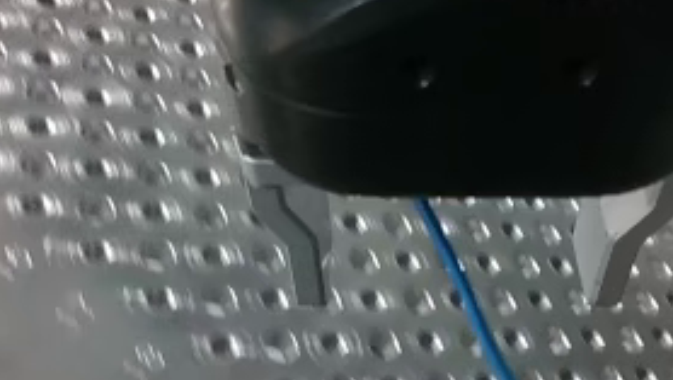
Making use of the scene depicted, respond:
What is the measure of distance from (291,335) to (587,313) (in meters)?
0.10

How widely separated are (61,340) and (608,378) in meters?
0.15

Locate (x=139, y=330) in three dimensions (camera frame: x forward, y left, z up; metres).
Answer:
(0.176, 0.046, -0.033)

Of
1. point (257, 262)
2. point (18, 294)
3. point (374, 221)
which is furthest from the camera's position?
point (374, 221)

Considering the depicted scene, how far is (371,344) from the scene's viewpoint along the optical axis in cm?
19.3

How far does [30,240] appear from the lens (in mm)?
184

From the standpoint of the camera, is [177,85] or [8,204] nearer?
[8,204]

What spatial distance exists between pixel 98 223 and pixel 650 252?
0.18 m

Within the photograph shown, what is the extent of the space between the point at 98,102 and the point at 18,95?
0.066 ft

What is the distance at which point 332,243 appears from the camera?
0.21 m

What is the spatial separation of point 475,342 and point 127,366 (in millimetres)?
93

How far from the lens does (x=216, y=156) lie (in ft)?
0.73

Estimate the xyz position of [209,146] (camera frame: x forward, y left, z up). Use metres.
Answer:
(0.223, 0.037, 0.013)

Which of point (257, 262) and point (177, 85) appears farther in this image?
point (177, 85)

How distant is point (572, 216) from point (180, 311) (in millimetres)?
143

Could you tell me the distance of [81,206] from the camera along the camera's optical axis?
0.640 feet

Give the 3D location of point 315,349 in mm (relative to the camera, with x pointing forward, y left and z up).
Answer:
(187, 5, -41)

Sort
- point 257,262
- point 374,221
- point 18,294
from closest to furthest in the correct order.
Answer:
point 18,294, point 257,262, point 374,221

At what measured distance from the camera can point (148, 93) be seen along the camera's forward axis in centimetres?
23.0

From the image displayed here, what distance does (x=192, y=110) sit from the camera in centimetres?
23.1

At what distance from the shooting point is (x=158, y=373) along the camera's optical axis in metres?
0.17

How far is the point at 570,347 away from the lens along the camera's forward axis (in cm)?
21.3
